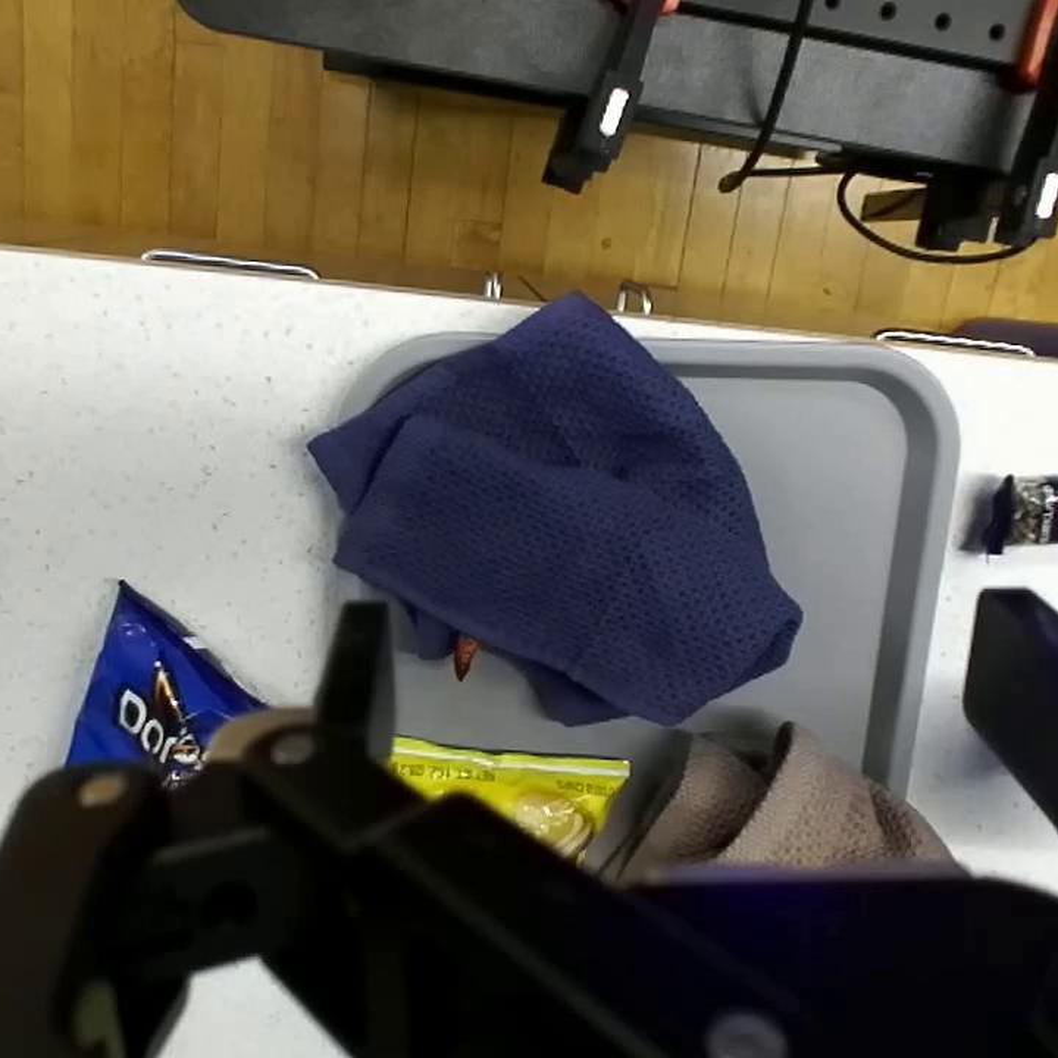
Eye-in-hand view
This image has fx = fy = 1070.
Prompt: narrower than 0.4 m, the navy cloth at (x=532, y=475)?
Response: Yes

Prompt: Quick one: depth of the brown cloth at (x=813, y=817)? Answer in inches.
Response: Its depth is about 20.0 in.

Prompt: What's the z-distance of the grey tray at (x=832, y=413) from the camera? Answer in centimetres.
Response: 53.3 cm from the camera.

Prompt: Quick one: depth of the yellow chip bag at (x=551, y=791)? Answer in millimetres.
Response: It's 557 mm away.

